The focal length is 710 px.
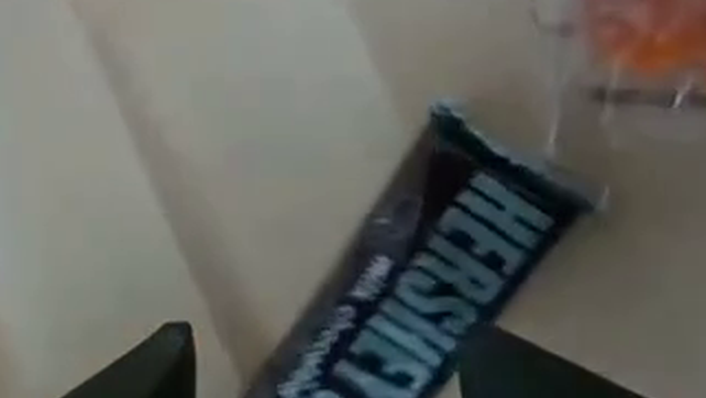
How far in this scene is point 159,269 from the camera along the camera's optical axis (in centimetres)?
13.5

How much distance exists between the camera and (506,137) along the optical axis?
126 mm

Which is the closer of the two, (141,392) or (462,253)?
(141,392)

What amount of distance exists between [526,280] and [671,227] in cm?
2.5

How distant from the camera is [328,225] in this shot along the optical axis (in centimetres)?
13.0

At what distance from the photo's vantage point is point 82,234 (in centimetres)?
13.6

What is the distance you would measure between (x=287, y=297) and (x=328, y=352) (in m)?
0.014

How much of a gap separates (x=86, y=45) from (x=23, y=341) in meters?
0.062

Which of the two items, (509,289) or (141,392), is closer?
(141,392)

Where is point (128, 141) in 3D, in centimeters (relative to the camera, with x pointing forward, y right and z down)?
(13.3, -4.3, -1.1)

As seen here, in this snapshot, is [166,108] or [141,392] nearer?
[141,392]

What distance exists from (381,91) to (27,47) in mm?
69

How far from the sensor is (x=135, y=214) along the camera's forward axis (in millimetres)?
134

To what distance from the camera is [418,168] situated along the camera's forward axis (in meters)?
0.124

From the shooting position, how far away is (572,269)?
0.127 meters

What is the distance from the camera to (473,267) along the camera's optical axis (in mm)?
120

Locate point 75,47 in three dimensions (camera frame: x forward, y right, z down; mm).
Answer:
(132, -53, -29)

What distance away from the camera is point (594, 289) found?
0.127m

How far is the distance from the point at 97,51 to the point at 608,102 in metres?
0.091

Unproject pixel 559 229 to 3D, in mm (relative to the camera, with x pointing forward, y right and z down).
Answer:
(120, 33, 5)
